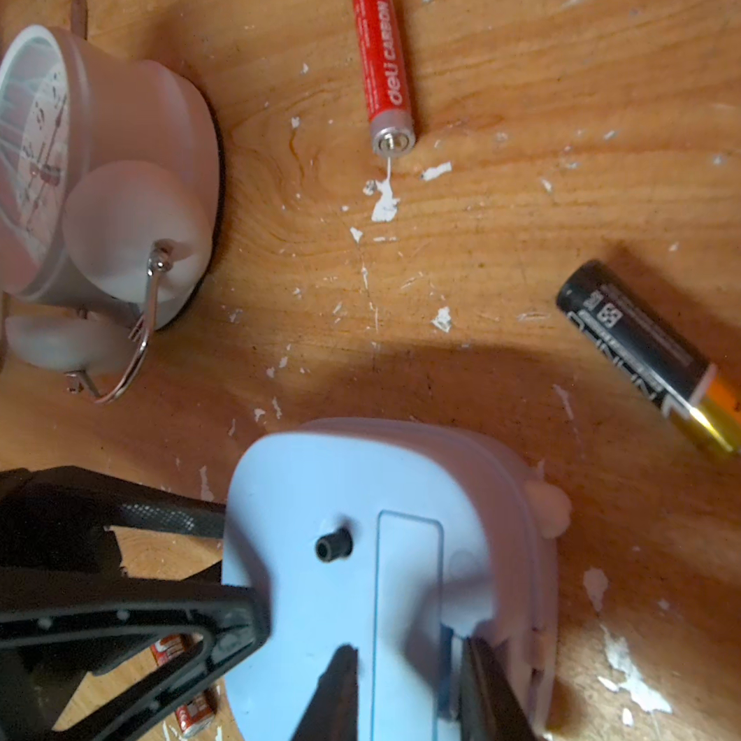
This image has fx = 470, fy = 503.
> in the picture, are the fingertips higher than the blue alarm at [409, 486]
no
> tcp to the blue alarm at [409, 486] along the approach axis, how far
0.9 inches
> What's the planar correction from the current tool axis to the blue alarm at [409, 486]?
left: 0.1 inches, up: 1.0 inches
